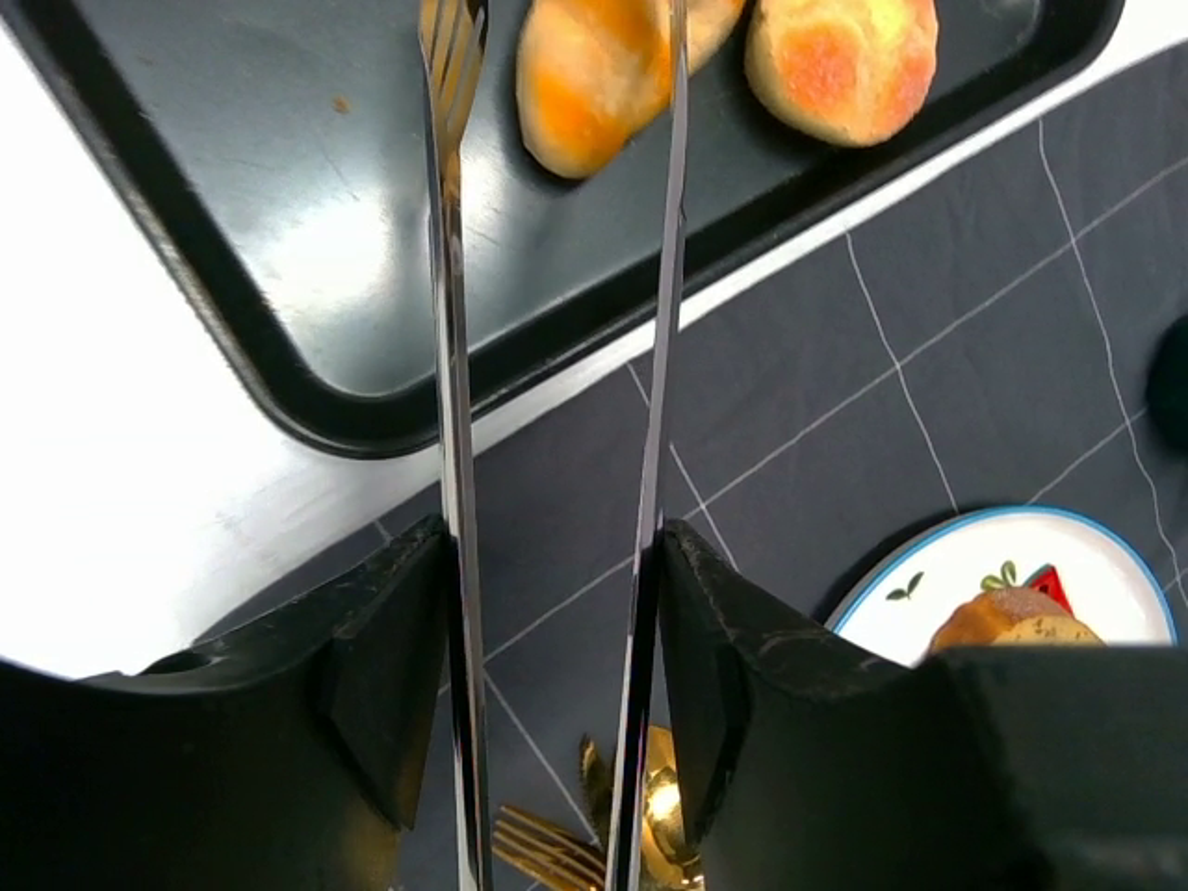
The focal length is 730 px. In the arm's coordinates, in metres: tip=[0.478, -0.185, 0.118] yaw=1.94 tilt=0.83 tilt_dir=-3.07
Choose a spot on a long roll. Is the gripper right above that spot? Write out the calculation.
Long roll: pixel (594, 84)
Going straight down, the gripper lands at: (477, 475)
Gap right in the picture: about 0.029 m
Gap up in the picture: about 0.115 m
Picture right, in the arm's axes = (cos(yaw), sin(yaw)) = (cos(1.94), sin(1.94)) = (-0.361, 0.933)
Picture up, in the arm's axes = (-sin(yaw), cos(yaw)) = (-0.933, -0.361)
Move = gap right * picture right + gap up * picture up = 0.029 * (-0.361, 0.933) + 0.115 * (-0.933, -0.361) = (-0.118, -0.014) m
Goal = tip + move = (0.478, -0.185) + (-0.118, -0.014) = (0.360, -0.199) m
Length of the move = sqrt((-0.118)^2 + (-0.014)^2) = 0.119 m
Lined up (within 0.02 m)? 0.119 >= 0.02, so no
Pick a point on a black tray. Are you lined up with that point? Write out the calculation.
Black tray: pixel (223, 279)
Going straight down, the gripper lands at: (477, 475)
Gap right in the picture: about -0.074 m
Gap up in the picture: about 0.061 m
Picture right, in the arm's axes = (cos(yaw), sin(yaw)) = (cos(1.94), sin(1.94)) = (-0.361, 0.933)
Picture up, in the arm's axes = (-sin(yaw), cos(yaw)) = (-0.933, -0.361)
Move = gap right * picture right + gap up * picture up = -0.074 * (-0.361, 0.933) + 0.061 * (-0.933, -0.361) = (-0.030, -0.091) m
Goal = tip + move = (0.478, -0.185) + (-0.030, -0.091) = (0.448, -0.276) m
Length of the move = sqrt((-0.030)^2 + (-0.091)^2) = 0.096 m
Lined up (within 0.02 m)? 0.096 >= 0.02, so no
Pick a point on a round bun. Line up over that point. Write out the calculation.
Round bun: pixel (845, 56)
Going straight down, the gripper lands at: (477, 475)
Gap right in the picture: about 0.110 m
Gap up in the picture: about 0.132 m
Picture right, in the arm's axes = (cos(yaw), sin(yaw)) = (cos(1.94), sin(1.94)) = (-0.361, 0.933)
Picture up, in the arm's axes = (-sin(yaw), cos(yaw)) = (-0.933, -0.361)
Move = gap right * picture right + gap up * picture up = 0.110 * (-0.361, 0.933) + 0.132 * (-0.933, -0.361) = (-0.163, 0.055) m
Goal = tip + move = (0.478, -0.185) + (-0.163, 0.055) = (0.315, -0.130) m
Length of the move = sqrt((-0.163)^2 + 0.055^2) = 0.172 m
Lined up already (within 0.02 m)? 0.172 >= 0.02, so no
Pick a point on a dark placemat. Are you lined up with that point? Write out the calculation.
Dark placemat: pixel (873, 372)
Going straight down, the gripper lands at: (477, 475)
Gap right in the picture: about 0.154 m
Gap up in the picture: about 0.035 m
Picture right, in the arm's axes = (cos(yaw), sin(yaw)) = (cos(1.94), sin(1.94)) = (-0.361, 0.933)
Picture up, in the arm's axes = (-sin(yaw), cos(yaw)) = (-0.933, -0.361)
Move = gap right * picture right + gap up * picture up = 0.154 * (-0.361, 0.933) + 0.035 * (-0.933, -0.361) = (-0.088, 0.131) m
Goal = tip + move = (0.478, -0.185) + (-0.088, 0.131) = (0.390, -0.054) m
Length of the move = sqrt((-0.088)^2 + 0.131^2) = 0.158 m
Lined up (within 0.02 m)? 0.158 >= 0.02, so no
